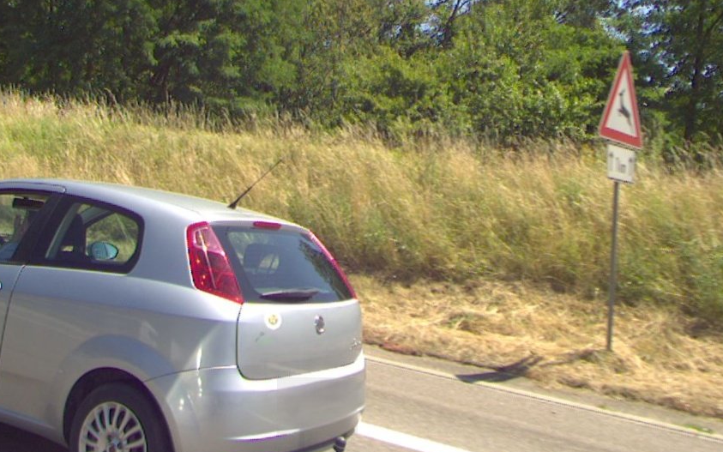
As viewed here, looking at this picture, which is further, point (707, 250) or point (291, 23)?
point (291, 23)

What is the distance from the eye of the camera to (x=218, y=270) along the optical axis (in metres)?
3.83

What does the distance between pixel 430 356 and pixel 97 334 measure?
5.18 feet

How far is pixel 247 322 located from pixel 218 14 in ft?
110

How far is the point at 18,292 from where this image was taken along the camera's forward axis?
4166 mm

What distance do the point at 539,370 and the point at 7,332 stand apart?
651 centimetres

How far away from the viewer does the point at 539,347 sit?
9961mm

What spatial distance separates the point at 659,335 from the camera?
10.1 m

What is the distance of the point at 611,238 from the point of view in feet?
38.3

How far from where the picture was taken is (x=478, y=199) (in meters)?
13.2

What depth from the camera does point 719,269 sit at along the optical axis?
10.5 metres

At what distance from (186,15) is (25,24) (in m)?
6.17

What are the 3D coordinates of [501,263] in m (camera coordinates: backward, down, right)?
(-12.05, 0.51, 1.94)

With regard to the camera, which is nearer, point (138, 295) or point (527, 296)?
point (138, 295)

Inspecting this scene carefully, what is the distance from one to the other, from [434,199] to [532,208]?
5.12ft

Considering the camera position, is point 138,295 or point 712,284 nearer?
point 138,295

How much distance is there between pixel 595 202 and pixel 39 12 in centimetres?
2606

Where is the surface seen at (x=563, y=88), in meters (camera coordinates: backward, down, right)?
(-26.00, -4.02, 6.05)

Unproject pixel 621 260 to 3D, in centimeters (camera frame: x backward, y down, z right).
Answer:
(-1146, 43, 341)

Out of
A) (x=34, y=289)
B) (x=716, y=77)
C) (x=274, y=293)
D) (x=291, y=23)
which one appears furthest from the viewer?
(x=291, y=23)

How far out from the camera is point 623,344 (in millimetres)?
10069

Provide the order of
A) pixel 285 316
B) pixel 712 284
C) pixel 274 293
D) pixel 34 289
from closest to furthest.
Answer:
pixel 285 316, pixel 34 289, pixel 274 293, pixel 712 284

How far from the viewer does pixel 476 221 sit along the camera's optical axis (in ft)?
41.6
